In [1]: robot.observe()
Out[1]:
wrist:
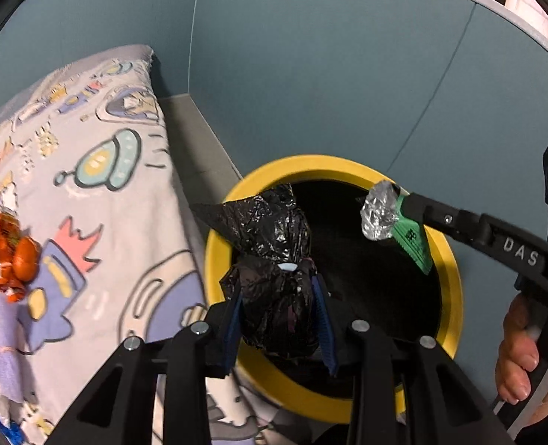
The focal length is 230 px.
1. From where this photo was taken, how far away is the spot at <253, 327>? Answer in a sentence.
I'd say 102 millimeters.
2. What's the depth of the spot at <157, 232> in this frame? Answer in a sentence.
Its depth is about 238 millimeters.
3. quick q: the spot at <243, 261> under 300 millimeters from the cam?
yes
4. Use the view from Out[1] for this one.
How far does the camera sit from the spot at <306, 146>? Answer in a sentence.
It's 555 millimeters away.
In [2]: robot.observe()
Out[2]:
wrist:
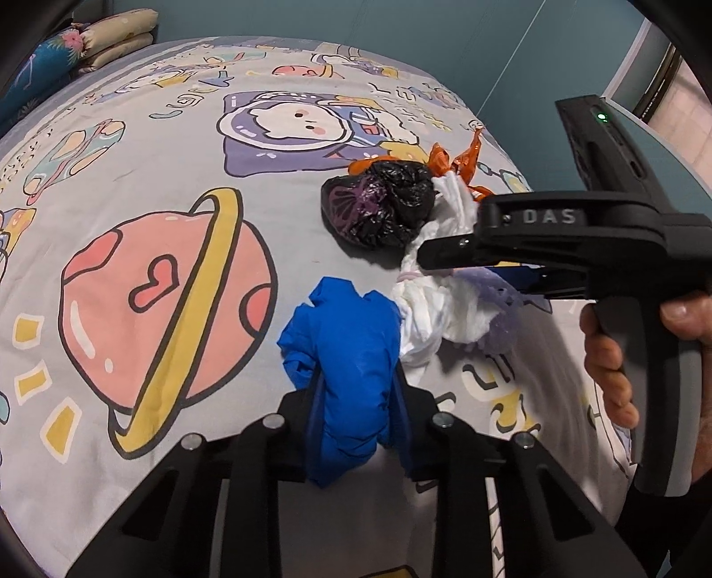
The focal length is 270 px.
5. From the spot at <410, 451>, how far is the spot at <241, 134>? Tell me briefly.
About 311 millimeters apart.
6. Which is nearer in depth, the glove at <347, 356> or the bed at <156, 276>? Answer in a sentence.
Pretty sure it's the glove.
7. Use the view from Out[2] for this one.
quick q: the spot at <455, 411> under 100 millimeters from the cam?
no
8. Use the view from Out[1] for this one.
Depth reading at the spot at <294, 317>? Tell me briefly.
100 millimeters from the camera.
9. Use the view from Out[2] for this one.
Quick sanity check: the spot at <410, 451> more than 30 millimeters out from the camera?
yes
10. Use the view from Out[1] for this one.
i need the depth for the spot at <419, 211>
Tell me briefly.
136 millimeters.
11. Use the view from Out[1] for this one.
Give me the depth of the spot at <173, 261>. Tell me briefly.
About 225 millimeters.
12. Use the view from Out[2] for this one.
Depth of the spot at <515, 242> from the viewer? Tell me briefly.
Around 98 millimeters.
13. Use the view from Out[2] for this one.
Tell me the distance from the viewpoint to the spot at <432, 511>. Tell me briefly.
Around 105 millimeters.
